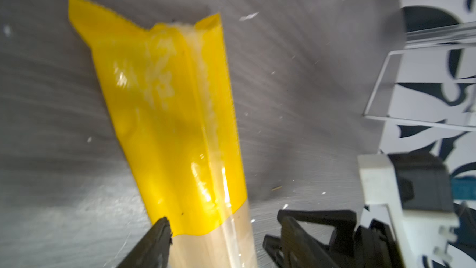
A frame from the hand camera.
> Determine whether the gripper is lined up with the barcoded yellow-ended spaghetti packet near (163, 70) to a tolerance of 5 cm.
No
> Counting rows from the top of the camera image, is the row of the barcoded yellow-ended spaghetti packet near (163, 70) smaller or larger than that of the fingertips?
Smaller
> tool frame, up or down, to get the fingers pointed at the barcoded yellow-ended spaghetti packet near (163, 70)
Up
